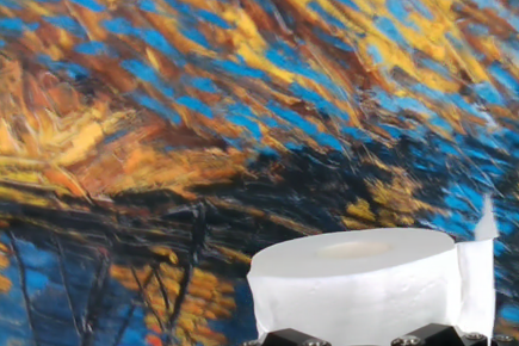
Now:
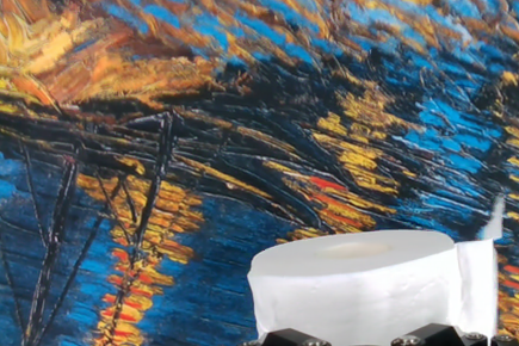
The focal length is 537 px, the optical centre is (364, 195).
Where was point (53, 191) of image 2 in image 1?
[86, 282]
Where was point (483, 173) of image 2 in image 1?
[506, 256]
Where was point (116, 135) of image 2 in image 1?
[150, 227]
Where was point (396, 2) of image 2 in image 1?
[424, 91]
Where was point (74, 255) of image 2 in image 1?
[108, 343]
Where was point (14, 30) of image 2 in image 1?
[45, 124]
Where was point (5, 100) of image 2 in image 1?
[37, 194]
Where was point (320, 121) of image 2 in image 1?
[349, 207]
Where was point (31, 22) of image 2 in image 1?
[62, 115]
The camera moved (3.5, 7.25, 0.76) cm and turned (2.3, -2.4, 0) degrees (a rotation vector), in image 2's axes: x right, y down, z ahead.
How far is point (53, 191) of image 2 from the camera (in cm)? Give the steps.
Match in image 1: (86, 282)
Lens distortion: small
With the camera's turn undone = (86, 282) rotated by (-2.3, 2.4, 0) degrees = (112, 302)
Shift in y = 302 - 191 = 111 px
Pixels from centre = 302 - 195 = 107 px
Depth = (focal length * move down - pixels from centre * move ahead) / shift = (537 * 7.25 - 107 * 0.76) / 111 = (3893.25 - 81.32) / 111 = 3811.93 / 111 = 34.3 cm
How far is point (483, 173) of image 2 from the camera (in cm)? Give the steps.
Match in image 1: (506, 256)
Lens distortion: small
With the camera's turn undone = (506, 256) rotated by (-2.3, 2.4, 0) degrees = (531, 279)
Shift in y = 279 - 173 = 106 px
Pixels from centre = 279 - 195 = 84 px
Depth = (focal length * move down - pixels from centre * move ahead) / shift = (537 * 7.25 - 84 * 0.76) / 106 = (3893.25 - 63.84) / 106 = 3829.41 / 106 = 36.1 cm
